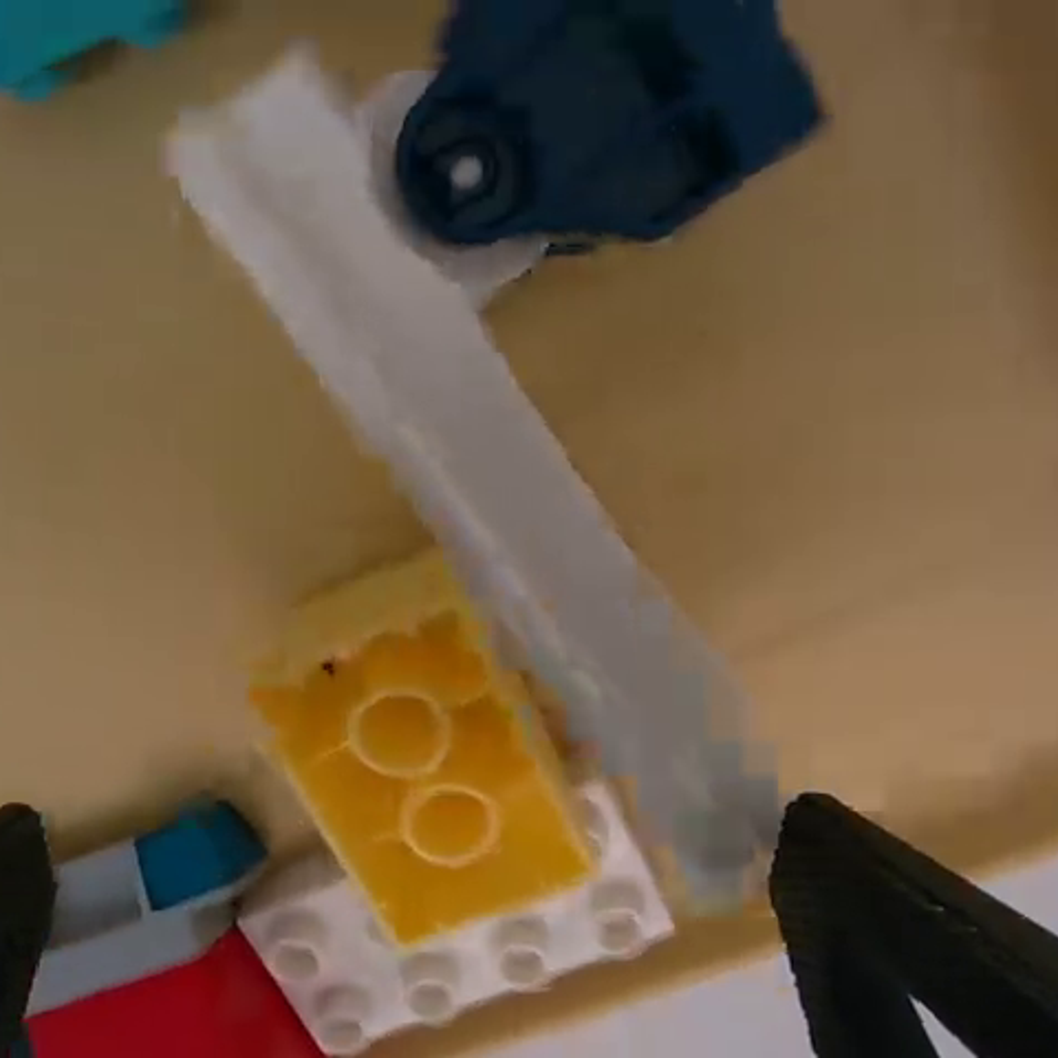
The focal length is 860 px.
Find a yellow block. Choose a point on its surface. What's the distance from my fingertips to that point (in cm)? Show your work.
Where the fingertips would meet: pixel (413, 849), depth ≈ 9.5 cm
Yellow block: pixel (417, 754), depth ≈ 11.6 cm
Ahead = object depth − fingertip depth = 11.6 − 9.5 = 2.1 cm
Right of the fingertips ≈ 0.1 cm
Down from the fingertips ≈ -0.5 cm
Straight-line distance = √(ahead² + right² + down²) = √(2.1² + 0.1² + (-0.5)²) = 2.2 cm
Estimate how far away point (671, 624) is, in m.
0.093
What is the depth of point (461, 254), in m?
0.085
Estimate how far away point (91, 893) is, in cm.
13.6
